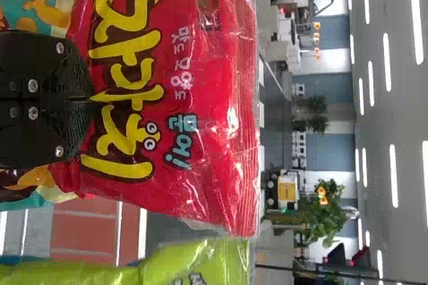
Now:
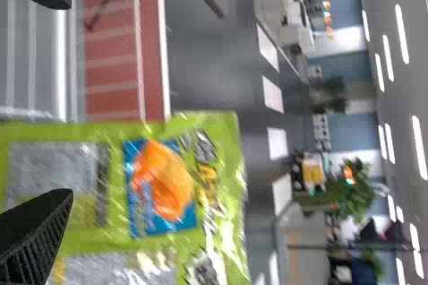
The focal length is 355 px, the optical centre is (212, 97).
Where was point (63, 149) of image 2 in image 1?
out of view
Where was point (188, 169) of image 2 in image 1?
out of view
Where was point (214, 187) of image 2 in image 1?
out of view
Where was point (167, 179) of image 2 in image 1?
out of view
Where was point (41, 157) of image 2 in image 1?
out of view
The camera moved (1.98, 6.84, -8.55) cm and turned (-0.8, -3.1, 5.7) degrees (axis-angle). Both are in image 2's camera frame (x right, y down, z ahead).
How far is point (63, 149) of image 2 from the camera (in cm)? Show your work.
In image 1: out of view, so can't triangulate
Depth ≈ 23.7 cm
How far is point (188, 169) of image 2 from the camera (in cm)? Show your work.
In image 1: out of view, so can't triangulate
Depth ≈ 25.8 cm
